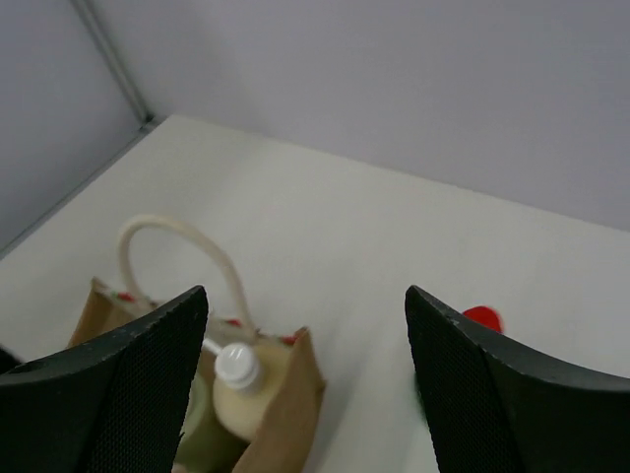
Measured from the fingertips, the canvas bag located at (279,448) is 22.0 cm away.
With respect to the gripper tips, the lateral displacement of the white cap is 5.4 cm left.
The fingertips would come level with the white cap after a forward move of 3.3 cm.
